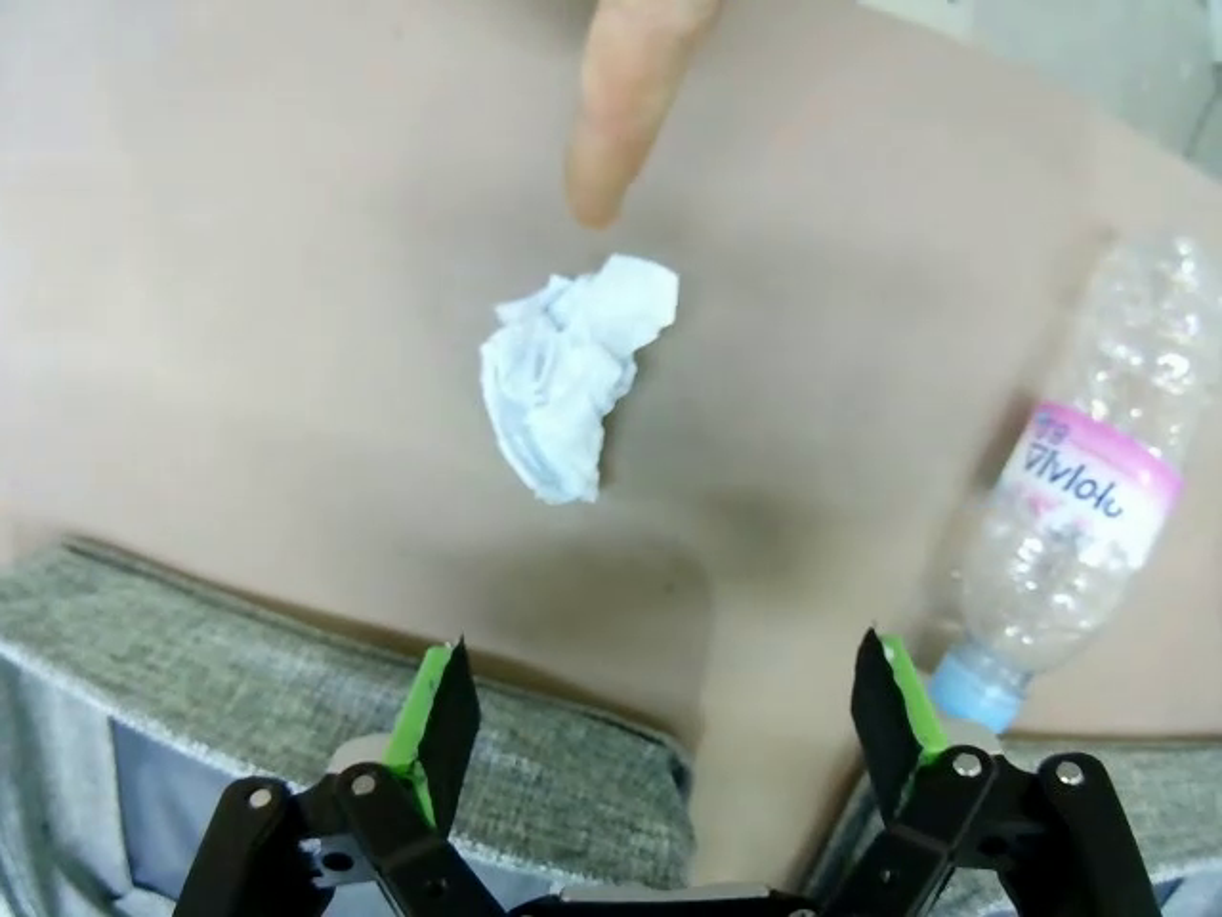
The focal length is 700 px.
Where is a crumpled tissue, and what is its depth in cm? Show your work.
Location: (566, 373)
Edges: (515, 473), (609, 257)
Size in the image = √((609 - 515)² + (473 - 257)²) = 236 px
True size ≈ 6.4 cm
Distance = focal length · true size / size in the image = 700 · 6.4 / 236 = 19.0 cm
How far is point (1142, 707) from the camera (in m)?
0.224
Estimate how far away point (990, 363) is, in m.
0.204
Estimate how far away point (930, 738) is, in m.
0.098
